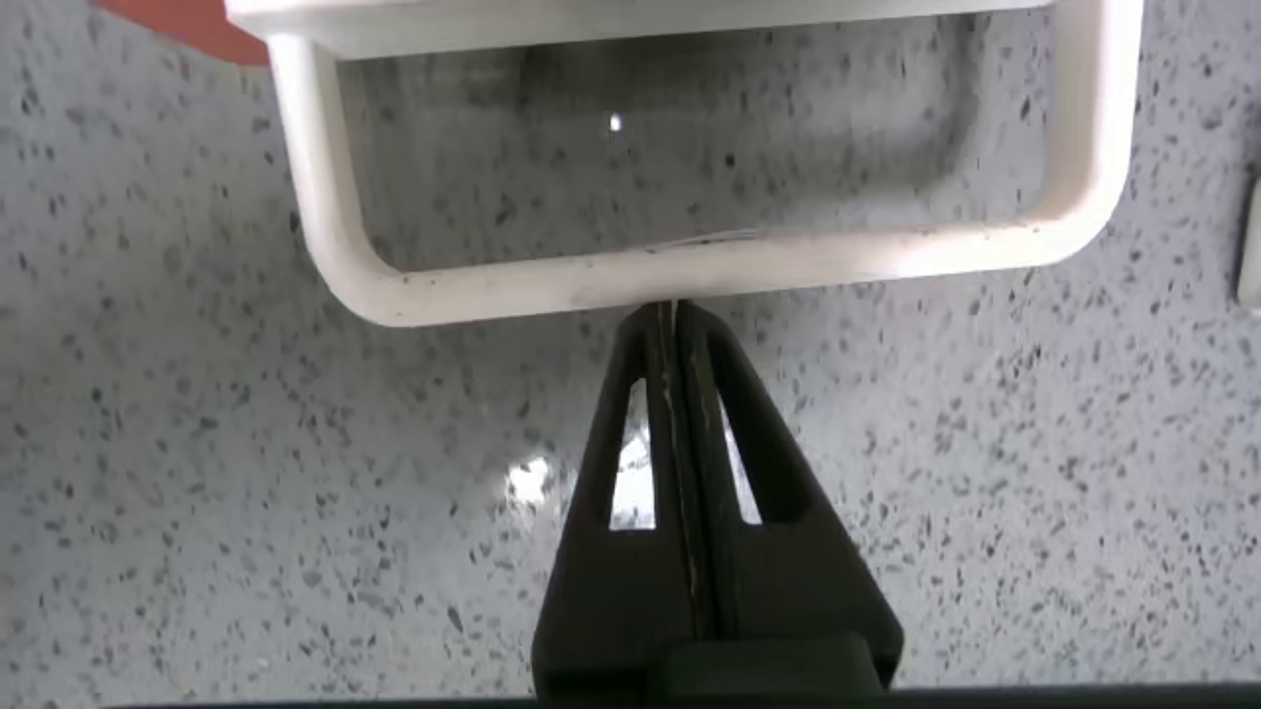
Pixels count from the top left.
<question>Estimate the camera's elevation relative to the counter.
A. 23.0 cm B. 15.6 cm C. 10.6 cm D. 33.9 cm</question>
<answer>B. 15.6 cm</answer>
